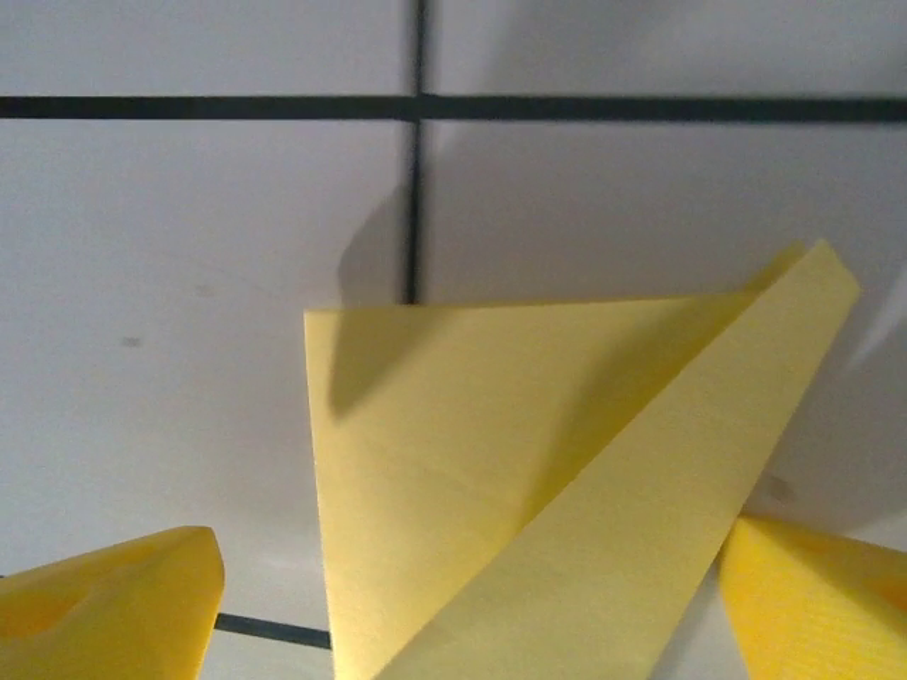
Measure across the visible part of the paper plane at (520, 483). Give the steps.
Physical size ≈ 7.7 cm
Edges: (318, 505), (770, 457)
Apparent size = √((770 - 318)² + (505 - 457)²) = 455 px
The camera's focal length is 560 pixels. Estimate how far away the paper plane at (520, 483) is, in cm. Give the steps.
Depth = focal length · physical size / apparent size = 560 · 7.7 / 455 = 9.5 cm
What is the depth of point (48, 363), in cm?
11.2
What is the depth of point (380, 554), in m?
0.102
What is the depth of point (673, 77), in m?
0.084
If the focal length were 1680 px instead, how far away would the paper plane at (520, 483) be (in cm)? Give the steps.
Depth = focal length · physical size / apparent size = 1680 · 7.7 / 455 = 28.4 cm
